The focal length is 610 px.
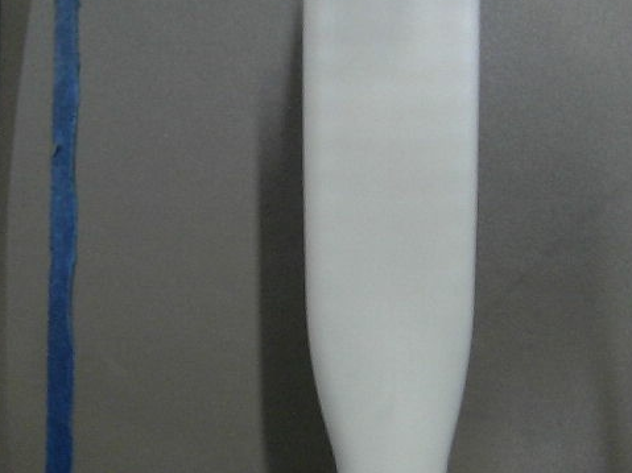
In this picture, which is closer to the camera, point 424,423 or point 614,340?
point 424,423

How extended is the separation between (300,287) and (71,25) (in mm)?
125

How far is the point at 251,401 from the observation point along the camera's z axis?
0.213m

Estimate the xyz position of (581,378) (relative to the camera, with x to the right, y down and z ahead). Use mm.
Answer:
(89, 48, 203)

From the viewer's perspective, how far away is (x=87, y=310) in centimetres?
21.9

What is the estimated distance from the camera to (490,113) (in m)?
0.207

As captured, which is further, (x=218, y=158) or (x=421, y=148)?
(x=218, y=158)

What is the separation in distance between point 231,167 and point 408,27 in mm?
110

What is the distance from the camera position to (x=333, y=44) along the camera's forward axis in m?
0.117

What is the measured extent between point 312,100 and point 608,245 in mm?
133

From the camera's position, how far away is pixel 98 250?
0.219 m

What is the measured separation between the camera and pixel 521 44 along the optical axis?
206mm

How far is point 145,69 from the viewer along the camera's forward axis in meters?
0.218

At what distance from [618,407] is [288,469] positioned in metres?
0.114

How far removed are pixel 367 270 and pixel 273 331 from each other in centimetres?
10.2

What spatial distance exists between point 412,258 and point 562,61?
127 mm

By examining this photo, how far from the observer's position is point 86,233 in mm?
219

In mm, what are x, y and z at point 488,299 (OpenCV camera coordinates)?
(59, 22, 206)

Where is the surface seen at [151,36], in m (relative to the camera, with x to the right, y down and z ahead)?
(-0.058, -0.071, 0.218)

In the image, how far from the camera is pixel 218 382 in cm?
21.4

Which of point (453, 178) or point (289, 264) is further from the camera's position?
point (289, 264)
